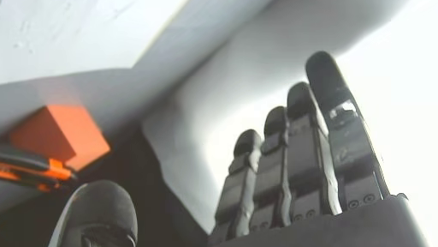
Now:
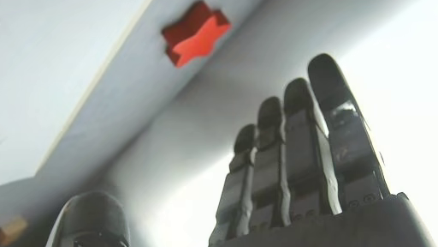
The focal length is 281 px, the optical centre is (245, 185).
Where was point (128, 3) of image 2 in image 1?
out of view
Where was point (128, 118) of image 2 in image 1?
[217, 24]
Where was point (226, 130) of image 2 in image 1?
[309, 50]
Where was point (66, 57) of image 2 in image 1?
out of view
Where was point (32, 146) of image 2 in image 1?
[144, 26]
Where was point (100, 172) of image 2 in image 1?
[169, 91]
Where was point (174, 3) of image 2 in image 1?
out of view
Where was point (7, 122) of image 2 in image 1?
out of view
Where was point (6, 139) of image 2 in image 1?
[132, 6]
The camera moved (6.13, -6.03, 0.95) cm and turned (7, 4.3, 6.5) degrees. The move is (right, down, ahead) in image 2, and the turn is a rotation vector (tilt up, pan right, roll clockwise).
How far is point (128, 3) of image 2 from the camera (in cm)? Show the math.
Same point in image 1: out of view, so can't triangulate
Depth ≈ 16.0 cm
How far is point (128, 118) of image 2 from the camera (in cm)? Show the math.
Same point in image 1: (217, 24)
Lens distortion: small
With the camera's turn undone = (217, 24) rotated by (-7, -4.3, -6.5) degrees = (182, 70)
Shift in x = 182 − 128 = 54 px
Pixels from centre = 182 − 245 = -63 px
Depth = (focal length × move right − pixels from centre × move ahead) / shift = (281 × 6.13 − (-63) × 0.95) / 54 = (1722.53 − (-59.85)) / 54 = 1782.38 / 54 = 33.0 cm
